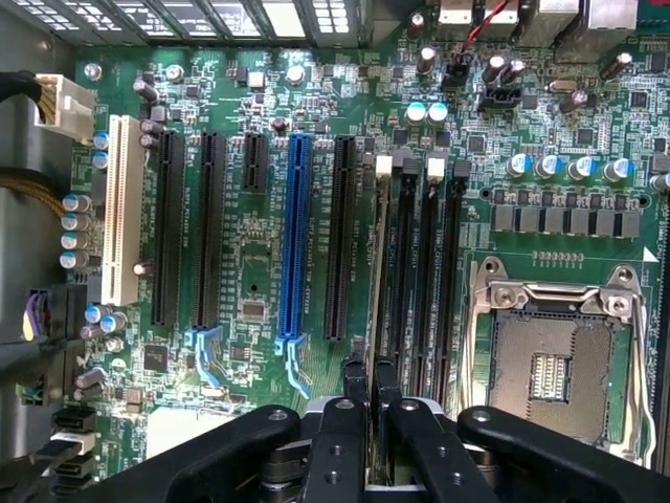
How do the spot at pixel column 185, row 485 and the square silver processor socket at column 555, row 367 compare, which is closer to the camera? The spot at pixel column 185, row 485 is nearer.
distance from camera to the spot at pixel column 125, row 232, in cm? Roughly 18.6 centimetres.
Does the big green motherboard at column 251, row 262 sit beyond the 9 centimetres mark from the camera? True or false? true
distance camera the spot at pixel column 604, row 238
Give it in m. It's roughly 0.177 metres from the lens.
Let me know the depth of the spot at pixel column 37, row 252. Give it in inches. Depth: 7.5 inches.
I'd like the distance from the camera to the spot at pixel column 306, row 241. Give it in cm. 18.8 centimetres or so.
